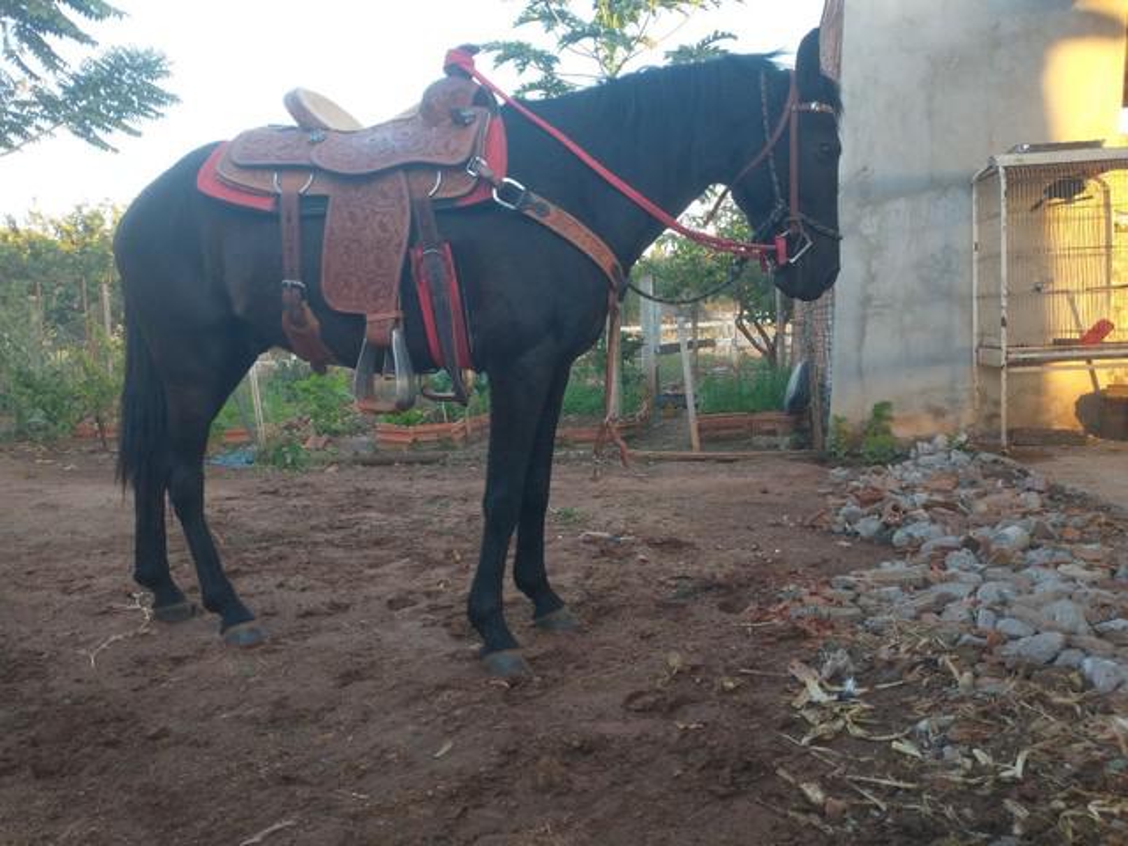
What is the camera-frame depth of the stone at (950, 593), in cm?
316.3
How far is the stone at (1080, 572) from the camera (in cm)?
331.6
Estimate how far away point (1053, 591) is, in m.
2.971
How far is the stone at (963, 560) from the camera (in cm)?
364.5
